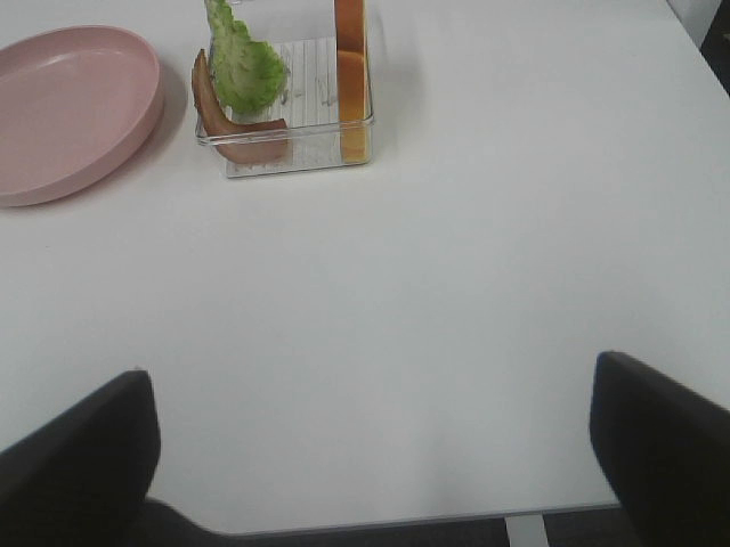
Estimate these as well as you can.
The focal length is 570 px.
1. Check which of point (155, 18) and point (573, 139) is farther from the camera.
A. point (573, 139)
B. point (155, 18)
B
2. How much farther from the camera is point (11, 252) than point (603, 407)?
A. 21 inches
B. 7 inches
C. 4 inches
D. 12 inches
D
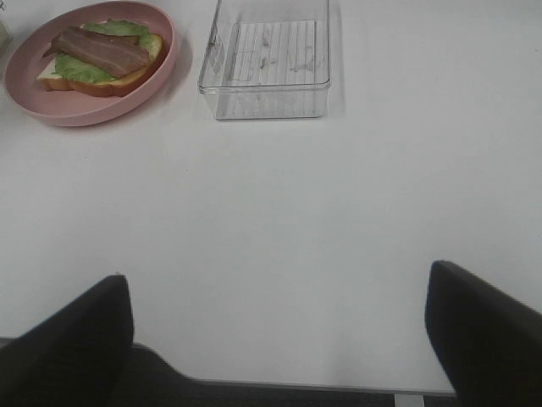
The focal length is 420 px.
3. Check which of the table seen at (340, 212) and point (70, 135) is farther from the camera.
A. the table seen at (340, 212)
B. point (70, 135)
B
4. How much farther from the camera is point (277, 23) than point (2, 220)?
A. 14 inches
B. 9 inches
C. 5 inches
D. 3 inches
C
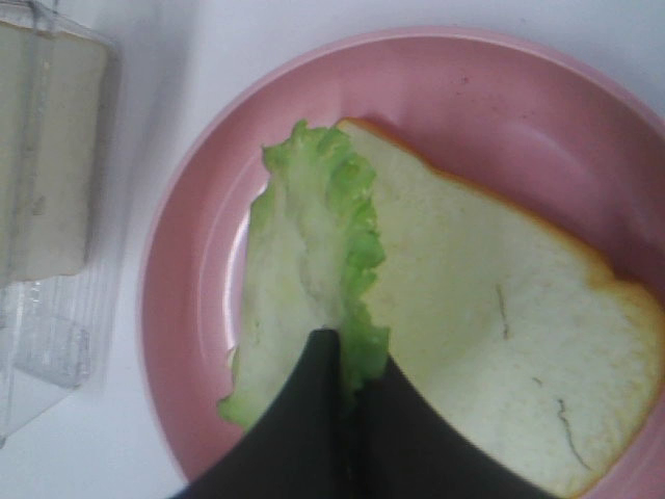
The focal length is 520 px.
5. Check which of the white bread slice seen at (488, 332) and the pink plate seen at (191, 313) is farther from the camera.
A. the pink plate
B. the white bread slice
A
